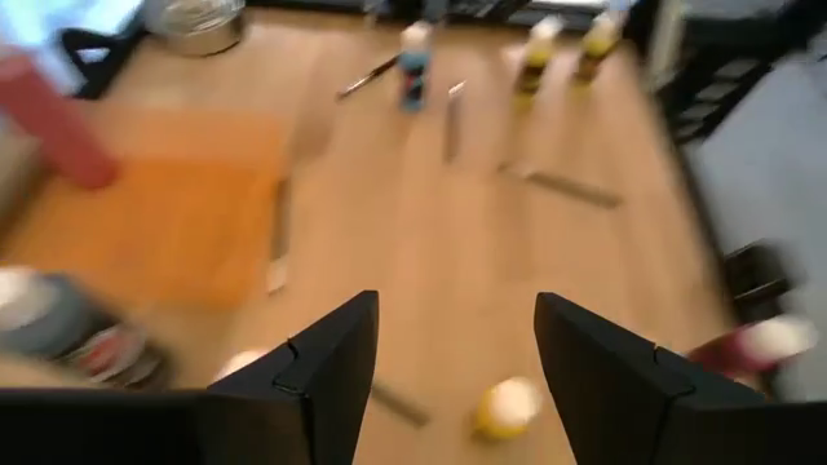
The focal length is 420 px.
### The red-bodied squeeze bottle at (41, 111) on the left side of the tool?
Yes

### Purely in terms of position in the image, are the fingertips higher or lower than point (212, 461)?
Higher

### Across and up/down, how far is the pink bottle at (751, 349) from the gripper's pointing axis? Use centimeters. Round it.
right: 24 / down: 13

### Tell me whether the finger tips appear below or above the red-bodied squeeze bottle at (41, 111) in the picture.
Below

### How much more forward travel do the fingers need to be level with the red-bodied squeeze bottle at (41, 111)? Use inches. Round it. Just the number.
11

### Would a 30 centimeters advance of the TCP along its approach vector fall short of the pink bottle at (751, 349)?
No

